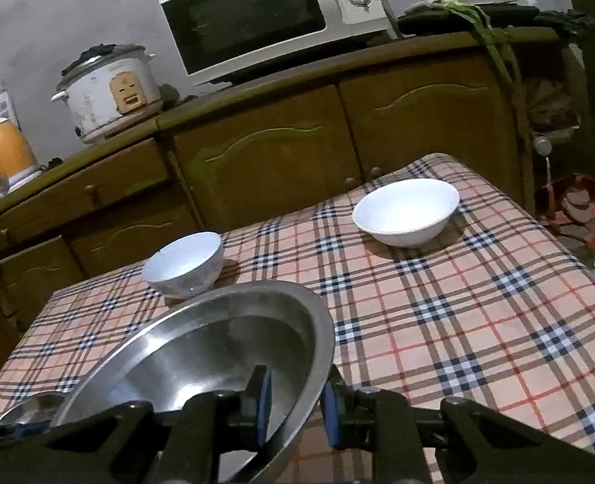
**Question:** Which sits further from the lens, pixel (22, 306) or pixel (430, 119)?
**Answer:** pixel (22, 306)

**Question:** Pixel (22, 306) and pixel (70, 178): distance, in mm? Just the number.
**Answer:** 537

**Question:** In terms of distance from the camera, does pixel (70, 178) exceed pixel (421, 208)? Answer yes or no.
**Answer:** yes

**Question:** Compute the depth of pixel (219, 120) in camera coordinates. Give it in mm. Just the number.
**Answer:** 819

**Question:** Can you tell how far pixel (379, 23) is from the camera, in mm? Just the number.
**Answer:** 775

